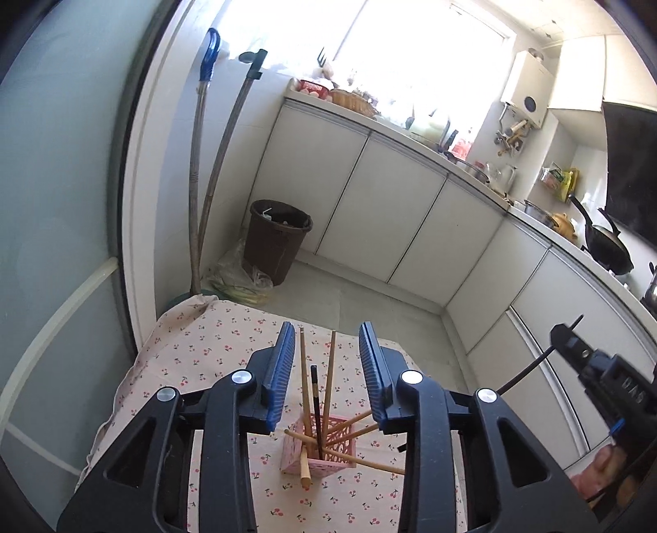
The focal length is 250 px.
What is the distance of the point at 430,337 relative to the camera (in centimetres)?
121.9

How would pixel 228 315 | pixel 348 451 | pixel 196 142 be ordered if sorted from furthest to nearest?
pixel 228 315 > pixel 196 142 > pixel 348 451

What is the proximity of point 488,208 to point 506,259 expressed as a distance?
0.903ft

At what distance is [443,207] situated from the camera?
1.097 meters

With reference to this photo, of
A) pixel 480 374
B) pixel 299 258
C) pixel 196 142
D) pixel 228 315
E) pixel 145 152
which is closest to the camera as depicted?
pixel 145 152

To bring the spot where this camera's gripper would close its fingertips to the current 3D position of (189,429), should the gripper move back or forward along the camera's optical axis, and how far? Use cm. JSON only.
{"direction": "back", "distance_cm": 7.1}

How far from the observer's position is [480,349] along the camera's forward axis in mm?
961

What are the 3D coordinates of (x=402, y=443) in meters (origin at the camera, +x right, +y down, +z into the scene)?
(0.141, 0.336, 0.384)

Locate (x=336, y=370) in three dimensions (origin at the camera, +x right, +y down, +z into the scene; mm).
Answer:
(16, 209, 486)

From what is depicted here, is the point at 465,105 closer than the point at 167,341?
No

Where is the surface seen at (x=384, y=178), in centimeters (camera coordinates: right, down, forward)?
(24.5, -39.5, 106.0)

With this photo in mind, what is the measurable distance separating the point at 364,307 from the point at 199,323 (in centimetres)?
88.6

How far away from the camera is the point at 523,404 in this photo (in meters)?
0.602

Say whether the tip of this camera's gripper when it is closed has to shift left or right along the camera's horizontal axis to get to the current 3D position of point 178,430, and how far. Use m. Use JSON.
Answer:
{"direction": "left", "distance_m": 0.047}

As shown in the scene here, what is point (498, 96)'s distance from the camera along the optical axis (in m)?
1.168

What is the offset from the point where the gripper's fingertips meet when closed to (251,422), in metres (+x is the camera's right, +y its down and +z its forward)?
(-0.023, 0.012, -0.067)

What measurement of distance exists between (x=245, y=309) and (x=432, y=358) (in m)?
0.926

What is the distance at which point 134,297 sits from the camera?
298mm

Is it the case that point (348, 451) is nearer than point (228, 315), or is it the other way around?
point (348, 451)

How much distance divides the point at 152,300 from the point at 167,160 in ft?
0.927

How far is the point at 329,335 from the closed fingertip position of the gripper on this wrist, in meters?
0.448

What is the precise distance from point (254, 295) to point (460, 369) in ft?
3.375

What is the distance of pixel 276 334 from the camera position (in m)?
0.508

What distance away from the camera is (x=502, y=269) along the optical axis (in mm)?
1000

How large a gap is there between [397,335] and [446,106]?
1541 mm

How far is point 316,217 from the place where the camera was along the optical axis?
1.173 metres

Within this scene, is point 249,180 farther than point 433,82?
No
